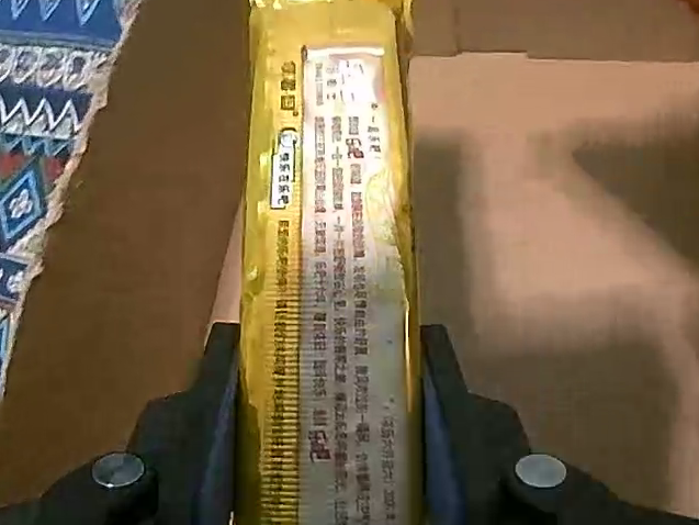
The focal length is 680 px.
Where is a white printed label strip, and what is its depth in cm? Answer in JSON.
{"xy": [354, 521], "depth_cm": 8.9}
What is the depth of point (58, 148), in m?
0.338
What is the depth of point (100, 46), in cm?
35.6
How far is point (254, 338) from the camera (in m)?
0.105
